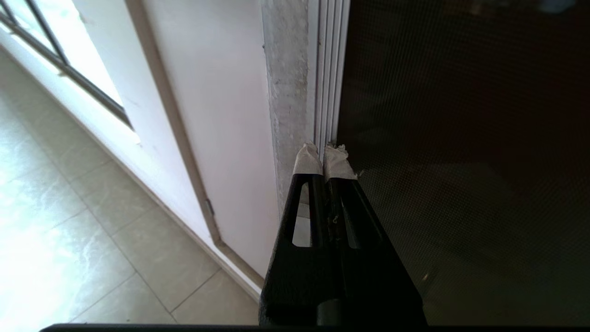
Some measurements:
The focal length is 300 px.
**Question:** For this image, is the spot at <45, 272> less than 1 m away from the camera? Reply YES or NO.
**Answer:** NO

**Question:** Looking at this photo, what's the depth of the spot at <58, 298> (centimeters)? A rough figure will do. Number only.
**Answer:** 138

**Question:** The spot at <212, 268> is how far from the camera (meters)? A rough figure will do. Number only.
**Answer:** 1.44

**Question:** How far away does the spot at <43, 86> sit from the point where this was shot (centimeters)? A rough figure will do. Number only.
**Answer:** 262

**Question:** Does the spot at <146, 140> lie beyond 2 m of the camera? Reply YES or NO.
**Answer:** NO

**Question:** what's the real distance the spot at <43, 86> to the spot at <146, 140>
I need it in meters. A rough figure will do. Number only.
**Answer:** 2.26

